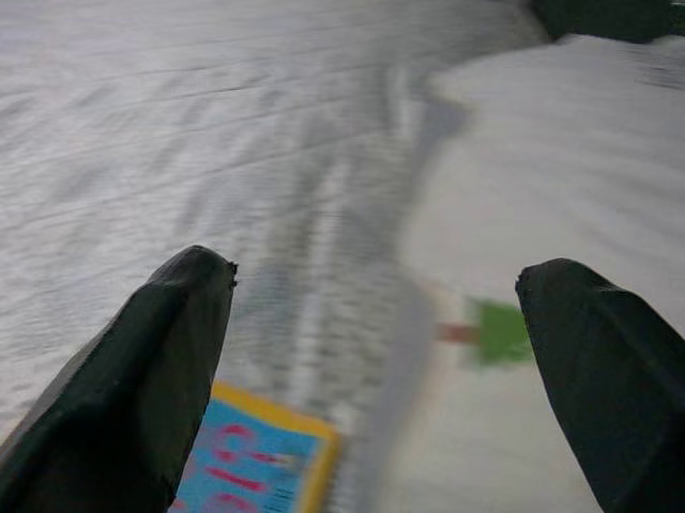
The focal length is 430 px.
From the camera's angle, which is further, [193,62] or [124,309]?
[193,62]

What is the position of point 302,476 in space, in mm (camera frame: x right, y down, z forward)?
(-26, 134, 261)

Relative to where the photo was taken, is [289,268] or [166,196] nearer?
[289,268]

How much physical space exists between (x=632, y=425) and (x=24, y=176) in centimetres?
54.0

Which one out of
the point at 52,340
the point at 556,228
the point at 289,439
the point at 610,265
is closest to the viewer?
the point at 610,265

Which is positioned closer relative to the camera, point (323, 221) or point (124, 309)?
point (124, 309)

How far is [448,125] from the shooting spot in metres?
0.373

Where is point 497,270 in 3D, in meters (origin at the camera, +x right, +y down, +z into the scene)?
(0.080, 0.010, 0.230)

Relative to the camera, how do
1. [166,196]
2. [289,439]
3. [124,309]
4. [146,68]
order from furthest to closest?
1. [146,68]
2. [166,196]
3. [289,439]
4. [124,309]

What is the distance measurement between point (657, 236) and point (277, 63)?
2.119ft

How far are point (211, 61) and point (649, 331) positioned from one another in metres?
0.754

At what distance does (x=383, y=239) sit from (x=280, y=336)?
150 mm

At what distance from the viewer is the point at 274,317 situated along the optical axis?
349mm

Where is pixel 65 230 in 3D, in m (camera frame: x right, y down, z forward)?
(-0.252, -0.020, 0.394)

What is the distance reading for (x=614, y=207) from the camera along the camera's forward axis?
22.7 cm

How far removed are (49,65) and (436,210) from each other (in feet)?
2.133

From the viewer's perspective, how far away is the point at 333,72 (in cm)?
71.3

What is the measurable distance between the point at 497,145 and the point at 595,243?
0.368ft

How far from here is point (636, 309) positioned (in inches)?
2.85

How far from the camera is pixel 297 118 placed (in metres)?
0.589

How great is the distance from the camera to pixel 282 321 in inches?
13.72

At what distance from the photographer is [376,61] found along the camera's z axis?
0.766m

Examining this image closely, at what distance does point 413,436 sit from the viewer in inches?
7.93
